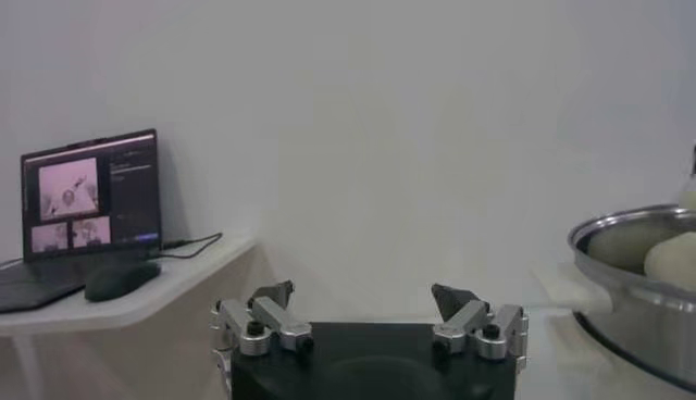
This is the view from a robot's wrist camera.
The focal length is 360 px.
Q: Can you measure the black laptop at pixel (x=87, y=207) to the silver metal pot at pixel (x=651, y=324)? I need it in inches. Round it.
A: 36
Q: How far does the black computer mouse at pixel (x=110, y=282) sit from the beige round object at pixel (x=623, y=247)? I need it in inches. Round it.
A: 25
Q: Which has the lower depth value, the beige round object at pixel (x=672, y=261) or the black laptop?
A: beige round object
